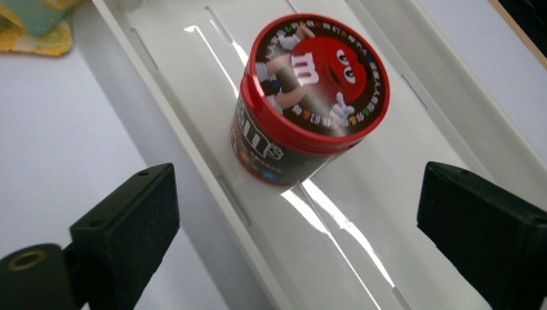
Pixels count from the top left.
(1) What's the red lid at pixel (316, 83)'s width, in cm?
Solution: 6.1 cm.
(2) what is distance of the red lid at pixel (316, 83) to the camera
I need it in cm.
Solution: 11.3 cm.
